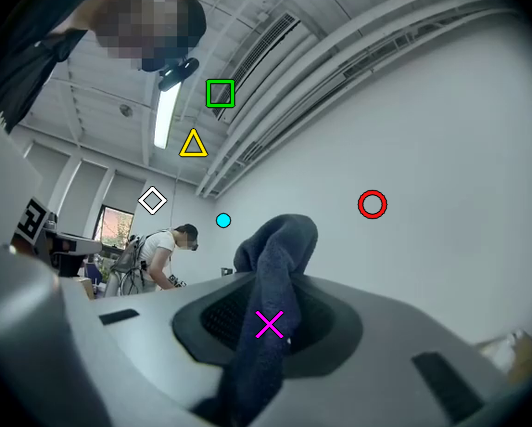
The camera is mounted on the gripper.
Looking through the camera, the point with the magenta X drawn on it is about 0.08m away.
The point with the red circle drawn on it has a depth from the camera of 0.66m.
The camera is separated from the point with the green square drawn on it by 1.13m.
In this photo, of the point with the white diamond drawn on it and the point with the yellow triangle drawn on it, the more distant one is the point with the white diamond drawn on it.
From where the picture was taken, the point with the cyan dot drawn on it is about 2.35m away.
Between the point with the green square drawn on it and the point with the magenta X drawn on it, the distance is 1.74m.
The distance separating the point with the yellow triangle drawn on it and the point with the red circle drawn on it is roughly 2.39m.
